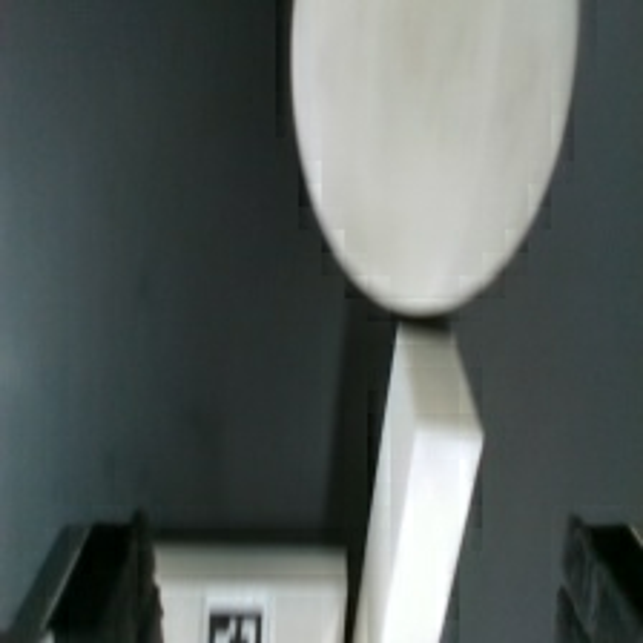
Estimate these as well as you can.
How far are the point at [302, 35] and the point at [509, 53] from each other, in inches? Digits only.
1.6
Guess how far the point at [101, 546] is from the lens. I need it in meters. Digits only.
0.075
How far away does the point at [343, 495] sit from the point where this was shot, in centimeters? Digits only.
17.6
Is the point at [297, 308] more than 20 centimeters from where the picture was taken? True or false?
False
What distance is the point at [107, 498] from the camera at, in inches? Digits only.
6.7
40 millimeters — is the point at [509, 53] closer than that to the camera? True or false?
False
